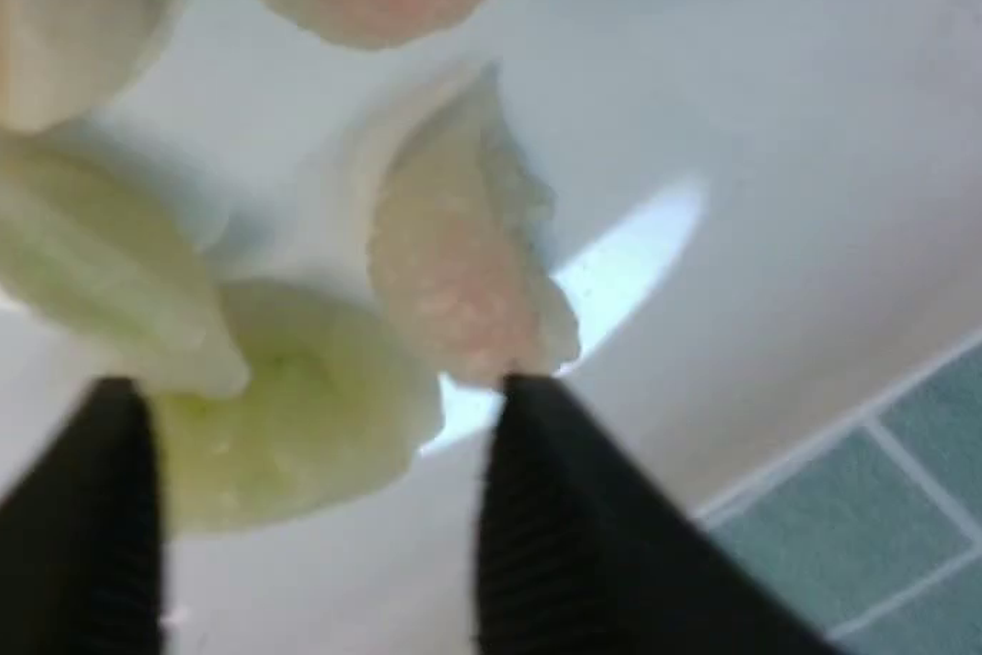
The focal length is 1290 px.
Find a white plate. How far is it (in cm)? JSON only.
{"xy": [812, 97], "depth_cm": 16.9}
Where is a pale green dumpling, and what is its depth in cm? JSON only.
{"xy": [298, 414], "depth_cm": 17.2}
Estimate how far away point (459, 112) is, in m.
0.16
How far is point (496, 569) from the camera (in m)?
0.12
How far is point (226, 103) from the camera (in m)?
0.16
